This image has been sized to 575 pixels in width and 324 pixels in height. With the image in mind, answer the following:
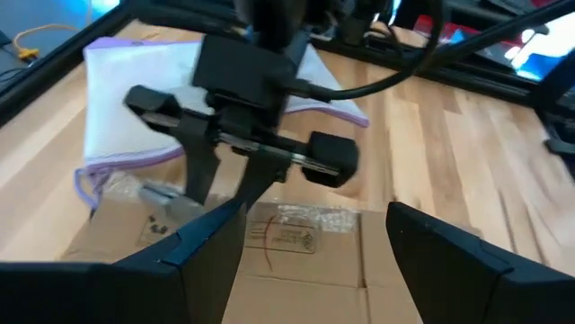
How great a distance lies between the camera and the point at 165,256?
63 mm

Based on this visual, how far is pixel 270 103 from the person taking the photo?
191 millimetres

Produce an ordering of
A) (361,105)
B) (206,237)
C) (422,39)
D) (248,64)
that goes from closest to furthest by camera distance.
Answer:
(206,237), (248,64), (361,105), (422,39)

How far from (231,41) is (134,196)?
187mm

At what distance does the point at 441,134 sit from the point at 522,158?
131mm

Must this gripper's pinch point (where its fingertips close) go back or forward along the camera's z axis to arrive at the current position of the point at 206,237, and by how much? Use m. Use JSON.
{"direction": "back", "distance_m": 0.037}

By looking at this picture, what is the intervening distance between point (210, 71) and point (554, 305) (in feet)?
0.613

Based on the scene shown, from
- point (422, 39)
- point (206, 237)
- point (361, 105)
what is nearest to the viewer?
point (206, 237)

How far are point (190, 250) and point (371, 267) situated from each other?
25.4 cm

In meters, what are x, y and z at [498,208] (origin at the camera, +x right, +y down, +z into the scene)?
(0.266, 0.056, 0.368)

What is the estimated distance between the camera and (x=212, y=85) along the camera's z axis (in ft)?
0.610

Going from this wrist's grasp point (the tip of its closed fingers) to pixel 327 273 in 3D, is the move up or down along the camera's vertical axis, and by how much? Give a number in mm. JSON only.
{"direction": "down", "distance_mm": 83}

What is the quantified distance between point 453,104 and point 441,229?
19.55 inches

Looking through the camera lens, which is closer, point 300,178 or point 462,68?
point 300,178

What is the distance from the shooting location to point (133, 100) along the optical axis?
0.741 feet

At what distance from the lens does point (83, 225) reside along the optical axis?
259 mm

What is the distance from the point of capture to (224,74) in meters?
0.185

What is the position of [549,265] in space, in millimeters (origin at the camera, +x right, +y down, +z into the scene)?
(295, 115, 328)

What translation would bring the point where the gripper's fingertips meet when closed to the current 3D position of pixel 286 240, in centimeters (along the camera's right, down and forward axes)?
(-1.4, 5.5, 17.5)

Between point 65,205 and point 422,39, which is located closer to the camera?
point 65,205

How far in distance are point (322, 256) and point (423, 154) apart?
224 millimetres

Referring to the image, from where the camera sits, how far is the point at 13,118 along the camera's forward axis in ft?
1.033

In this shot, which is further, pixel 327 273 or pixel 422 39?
pixel 422 39

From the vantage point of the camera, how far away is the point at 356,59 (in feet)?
1.728

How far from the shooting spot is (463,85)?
0.529 m

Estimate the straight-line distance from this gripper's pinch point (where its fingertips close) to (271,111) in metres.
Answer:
0.110

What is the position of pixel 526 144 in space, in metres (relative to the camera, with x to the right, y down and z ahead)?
(0.383, -0.032, 0.466)
